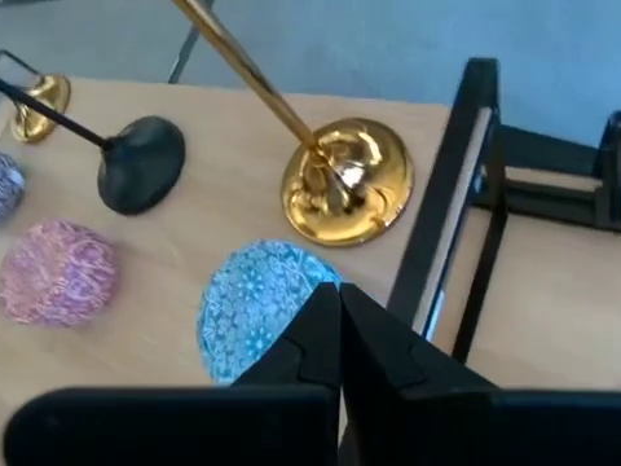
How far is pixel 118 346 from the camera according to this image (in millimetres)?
238

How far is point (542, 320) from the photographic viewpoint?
284 millimetres

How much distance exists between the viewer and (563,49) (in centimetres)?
117.4

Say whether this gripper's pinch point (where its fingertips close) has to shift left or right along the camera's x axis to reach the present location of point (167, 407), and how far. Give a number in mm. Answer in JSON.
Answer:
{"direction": "left", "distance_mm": 20}

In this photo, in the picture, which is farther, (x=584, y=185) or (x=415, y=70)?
(x=415, y=70)

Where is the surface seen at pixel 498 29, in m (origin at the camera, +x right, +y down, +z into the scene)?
(0.571, -0.619, 1.277)

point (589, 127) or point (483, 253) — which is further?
point (589, 127)

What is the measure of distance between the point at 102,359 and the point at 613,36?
55.73 inches

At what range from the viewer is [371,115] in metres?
0.213

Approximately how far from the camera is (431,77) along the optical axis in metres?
1.326

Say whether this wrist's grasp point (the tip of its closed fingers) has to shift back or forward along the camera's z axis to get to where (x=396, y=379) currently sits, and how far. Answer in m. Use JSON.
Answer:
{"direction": "back", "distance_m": 0.047}

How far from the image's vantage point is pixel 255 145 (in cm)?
24.2

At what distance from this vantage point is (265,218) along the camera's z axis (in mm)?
223

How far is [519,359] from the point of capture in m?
0.283

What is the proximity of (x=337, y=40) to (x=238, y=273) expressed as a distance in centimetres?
154.6

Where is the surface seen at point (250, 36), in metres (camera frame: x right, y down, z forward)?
(-0.254, -0.822, 1.747)

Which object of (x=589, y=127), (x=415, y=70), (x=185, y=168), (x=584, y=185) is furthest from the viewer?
(x=415, y=70)

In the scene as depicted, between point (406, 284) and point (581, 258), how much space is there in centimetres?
20.2

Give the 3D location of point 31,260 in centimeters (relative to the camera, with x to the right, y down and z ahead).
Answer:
(-15.7, 1.6, 23.2)

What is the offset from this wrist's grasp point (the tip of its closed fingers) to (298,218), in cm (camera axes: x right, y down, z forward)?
(-1.4, -2.5, 9.6)

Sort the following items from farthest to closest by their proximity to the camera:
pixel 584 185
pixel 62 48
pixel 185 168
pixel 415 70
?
pixel 62 48 → pixel 415 70 → pixel 584 185 → pixel 185 168

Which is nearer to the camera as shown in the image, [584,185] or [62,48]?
[584,185]

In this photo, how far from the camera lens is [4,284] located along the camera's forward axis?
234 millimetres

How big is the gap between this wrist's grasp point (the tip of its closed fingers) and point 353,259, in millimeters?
87

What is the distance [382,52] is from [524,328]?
4.394 ft

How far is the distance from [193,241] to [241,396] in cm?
21.3
